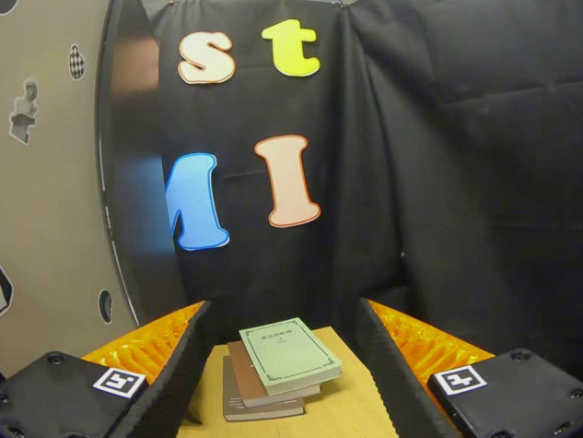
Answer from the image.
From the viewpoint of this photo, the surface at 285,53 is 0.888 m away.
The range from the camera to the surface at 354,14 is 0.896 m.
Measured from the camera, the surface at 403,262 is 0.888 m away.
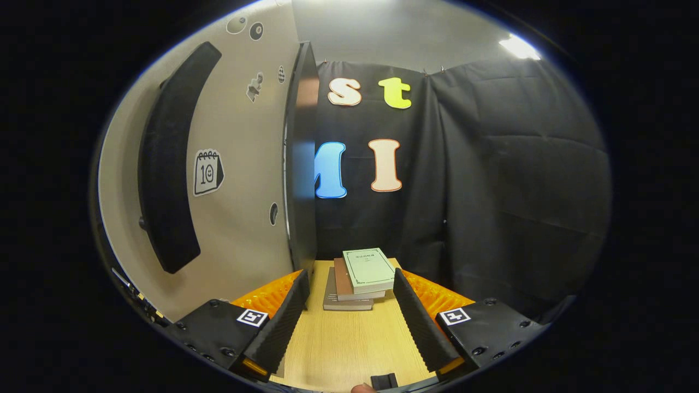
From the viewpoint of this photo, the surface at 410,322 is 0.083 m away.
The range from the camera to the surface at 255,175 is 0.232 m.
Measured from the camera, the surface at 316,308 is 0.470 m away.
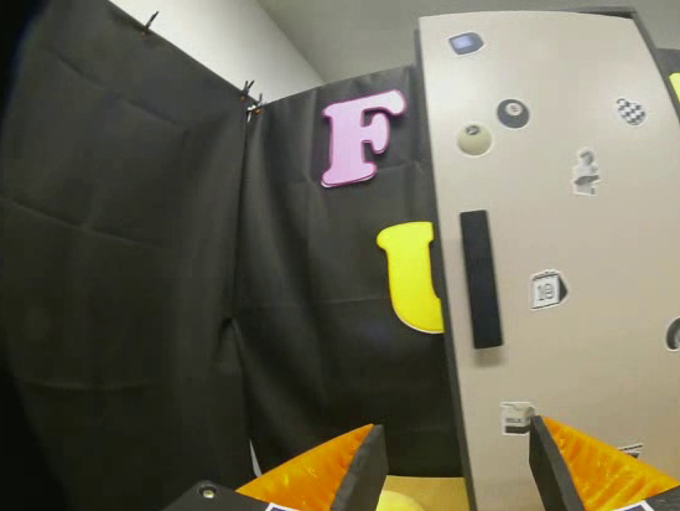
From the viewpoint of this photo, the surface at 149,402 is 0.948 m away.
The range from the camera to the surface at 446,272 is 0.493 m.
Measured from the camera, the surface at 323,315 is 1.136 m away.
